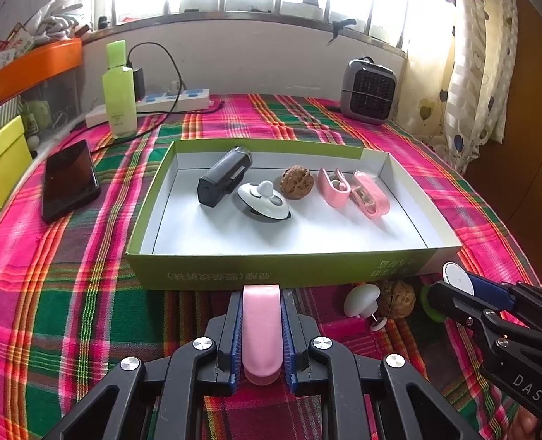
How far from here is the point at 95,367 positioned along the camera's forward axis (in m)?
0.090

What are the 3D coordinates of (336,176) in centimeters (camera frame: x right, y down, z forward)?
(6.5, -4.4, 22.8)

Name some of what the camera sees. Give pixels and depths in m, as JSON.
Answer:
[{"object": "walnut", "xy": [296, 181], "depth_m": 0.201}, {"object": "phone", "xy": [69, 179], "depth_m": 0.198}, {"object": "box", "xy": [280, 272], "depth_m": 0.132}, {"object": "mushroom-shaped knob", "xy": [361, 304], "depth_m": 0.124}, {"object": "torch", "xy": [224, 181], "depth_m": 0.187}]

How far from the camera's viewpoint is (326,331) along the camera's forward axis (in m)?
0.131

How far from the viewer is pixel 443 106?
56.8 cm

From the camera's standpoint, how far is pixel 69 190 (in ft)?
0.610

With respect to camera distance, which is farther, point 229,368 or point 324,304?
point 324,304

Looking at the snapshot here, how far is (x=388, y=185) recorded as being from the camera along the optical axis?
0.837 feet

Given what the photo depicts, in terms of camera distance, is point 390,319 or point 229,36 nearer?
point 390,319

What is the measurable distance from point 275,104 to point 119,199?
1.207 feet

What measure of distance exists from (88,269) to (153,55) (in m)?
0.561

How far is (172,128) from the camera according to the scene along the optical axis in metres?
0.318

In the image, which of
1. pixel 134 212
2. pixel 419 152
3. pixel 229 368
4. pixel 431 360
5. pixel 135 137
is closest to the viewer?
pixel 229 368

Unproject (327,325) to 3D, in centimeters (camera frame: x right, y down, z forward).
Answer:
(3.5, 6.4, 13.3)

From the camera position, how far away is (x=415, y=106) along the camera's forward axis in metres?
0.596

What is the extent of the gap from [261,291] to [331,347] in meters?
0.046

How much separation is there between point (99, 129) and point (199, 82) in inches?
11.59

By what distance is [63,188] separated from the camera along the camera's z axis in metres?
0.187
